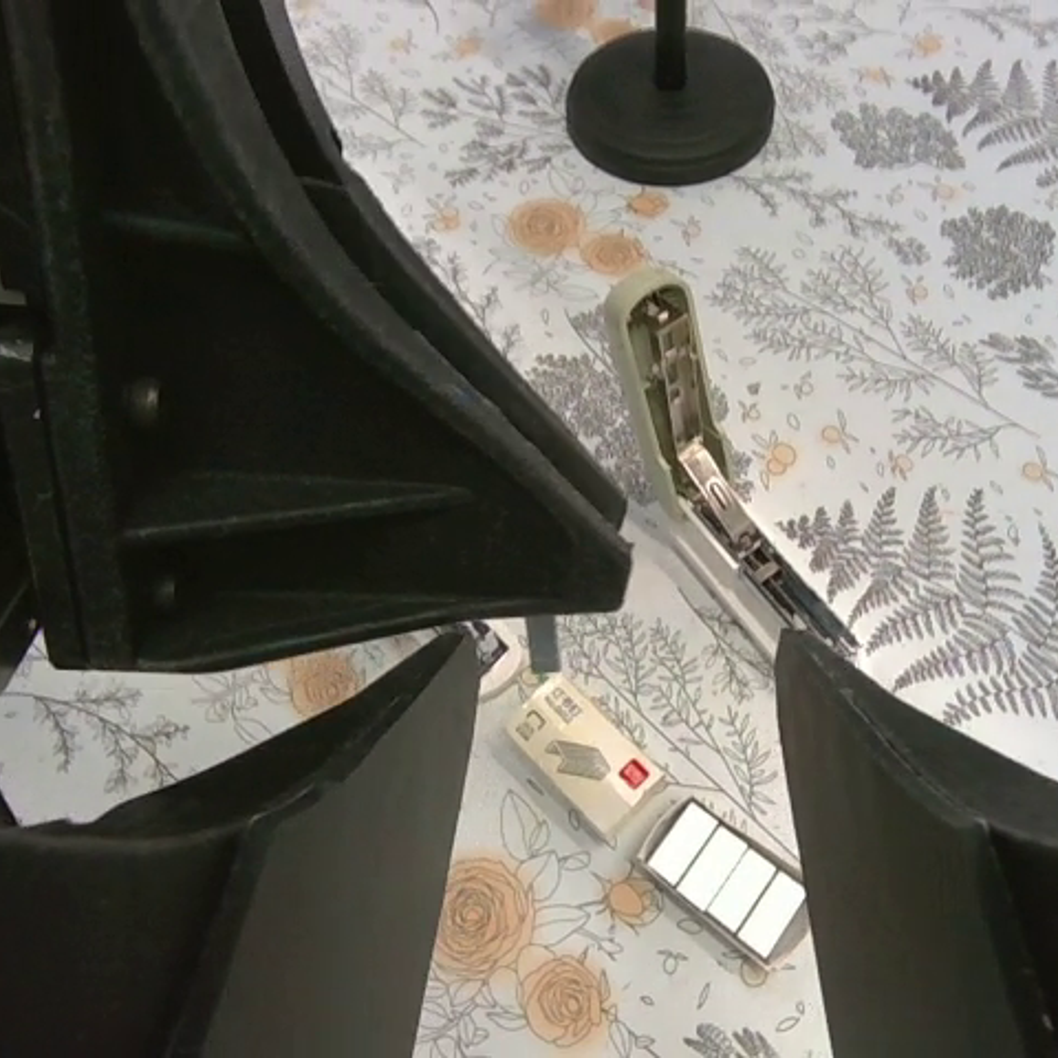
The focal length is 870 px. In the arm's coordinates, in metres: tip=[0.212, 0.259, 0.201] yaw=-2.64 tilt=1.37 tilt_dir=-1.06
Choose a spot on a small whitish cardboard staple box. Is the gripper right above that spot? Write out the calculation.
Small whitish cardboard staple box: pixel (576, 748)
Going straight down, the gripper lands at: (646, 831)
Error right in the image ≈ -0.025 m
Error up in the image ≈ 0.026 m
Image right, in the arm's axes = (cos(yaw), sin(yaw)) = (cos(-2.64), sin(-2.64)) = (-0.877, -0.481)
Image up, in the arm's axes = (-sin(yaw), cos(yaw)) = (0.481, -0.877)
Move = error right × image right + error up × image up = -0.025 × (-0.877, -0.481) + 0.026 × (0.481, -0.877) = (0.034, -0.011) m
New position = tip + move = (0.212, 0.259) + (0.034, -0.011) = (0.246, 0.248) m
Length of the move = √(0.034² + (-0.011)²) = 0.036 m
Lined up (within 0.02 m)? 0.036 ≥ 0.02, so no
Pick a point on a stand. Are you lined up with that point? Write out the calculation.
Stand: pixel (668, 109)
Going straight down, the gripper lands at: (646, 831)
Error right in the image ≈ 0.012 m
Error up in the image ≈ 0.363 m
Image right, in the arm's axes = (cos(yaw), sin(yaw)) = (cos(-2.64), sin(-2.64)) = (-0.877, -0.481)
Image up, in the arm's axes = (-sin(yaw), cos(yaw)) = (0.481, -0.877)
Move = error right × image right + error up × image up = 0.012 × (-0.877, -0.481) + 0.363 × (0.481, -0.877) = (0.164, -0.324) m
New position = tip + move = (0.212, 0.259) + (0.164, -0.324) = (0.376, -0.065) m
Length of the move = √(0.164² + (-0.324)²) = 0.363 m
Lined up (within 0.02 m)? 0.363 ≥ 0.02, so no
